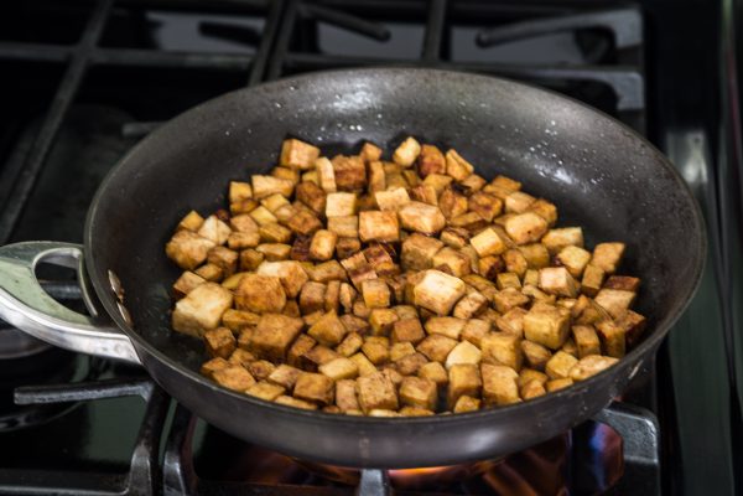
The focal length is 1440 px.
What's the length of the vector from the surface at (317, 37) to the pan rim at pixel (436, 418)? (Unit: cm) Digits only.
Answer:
50.1
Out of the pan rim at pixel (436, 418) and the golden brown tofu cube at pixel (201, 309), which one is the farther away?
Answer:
golden brown tofu cube
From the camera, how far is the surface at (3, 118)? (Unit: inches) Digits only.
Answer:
40.0
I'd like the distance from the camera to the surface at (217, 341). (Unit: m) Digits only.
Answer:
0.730
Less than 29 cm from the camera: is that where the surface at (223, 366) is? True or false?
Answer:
false
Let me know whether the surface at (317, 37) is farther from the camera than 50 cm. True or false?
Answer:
true
